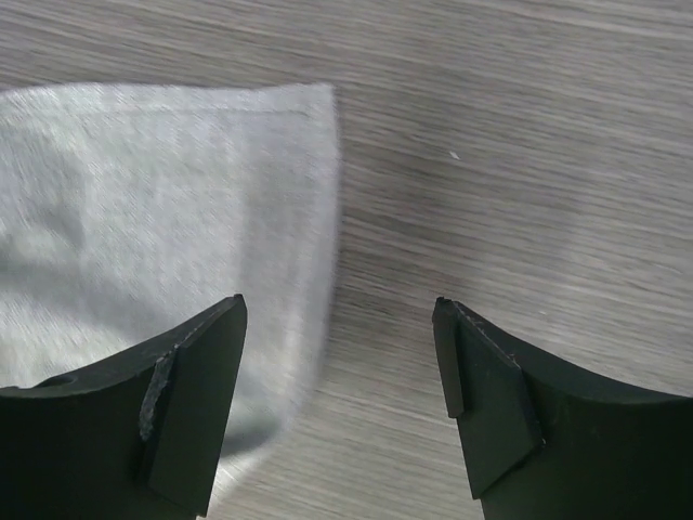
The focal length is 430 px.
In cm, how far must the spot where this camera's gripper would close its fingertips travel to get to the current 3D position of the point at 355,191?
4.7

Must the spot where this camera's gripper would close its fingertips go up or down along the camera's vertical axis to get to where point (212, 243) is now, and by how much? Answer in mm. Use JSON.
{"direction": "up", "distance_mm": 25}

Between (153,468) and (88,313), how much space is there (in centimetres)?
13.3

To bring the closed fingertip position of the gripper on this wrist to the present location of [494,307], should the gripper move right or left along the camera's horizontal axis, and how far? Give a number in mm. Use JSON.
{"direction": "right", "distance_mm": 59}

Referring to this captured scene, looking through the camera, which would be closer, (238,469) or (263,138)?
(263,138)

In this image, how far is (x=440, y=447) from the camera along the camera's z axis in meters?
0.17

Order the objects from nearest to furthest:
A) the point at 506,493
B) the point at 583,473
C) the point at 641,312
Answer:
the point at 583,473 < the point at 506,493 < the point at 641,312

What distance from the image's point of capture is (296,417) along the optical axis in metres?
0.18

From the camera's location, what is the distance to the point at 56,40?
0.17 meters

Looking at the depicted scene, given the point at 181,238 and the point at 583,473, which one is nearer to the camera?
the point at 583,473

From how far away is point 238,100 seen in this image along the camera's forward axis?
16.5 cm

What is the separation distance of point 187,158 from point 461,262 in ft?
0.38

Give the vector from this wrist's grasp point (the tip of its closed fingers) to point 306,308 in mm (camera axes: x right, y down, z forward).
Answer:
(-14, 2, 23)

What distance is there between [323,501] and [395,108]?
0.544 feet

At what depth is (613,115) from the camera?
14.8 centimetres

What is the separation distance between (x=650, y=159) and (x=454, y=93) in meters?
0.07

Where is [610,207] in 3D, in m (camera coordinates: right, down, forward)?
(0.095, -0.019, 0.152)

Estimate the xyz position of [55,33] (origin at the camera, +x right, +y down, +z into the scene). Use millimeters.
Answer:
(-120, -93, 172)

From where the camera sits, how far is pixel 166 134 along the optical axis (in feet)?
0.56

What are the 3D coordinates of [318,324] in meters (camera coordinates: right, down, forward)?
(-0.012, 0.026, 0.173)

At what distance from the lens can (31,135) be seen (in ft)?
0.59

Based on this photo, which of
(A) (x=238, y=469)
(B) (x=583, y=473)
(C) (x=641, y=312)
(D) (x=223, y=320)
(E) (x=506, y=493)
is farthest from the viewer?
(A) (x=238, y=469)

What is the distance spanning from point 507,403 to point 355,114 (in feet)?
0.38

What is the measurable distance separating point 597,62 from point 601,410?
0.14 m

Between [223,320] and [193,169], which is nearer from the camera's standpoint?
[223,320]

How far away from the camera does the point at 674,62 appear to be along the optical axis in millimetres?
143

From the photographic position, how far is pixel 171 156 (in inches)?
6.76
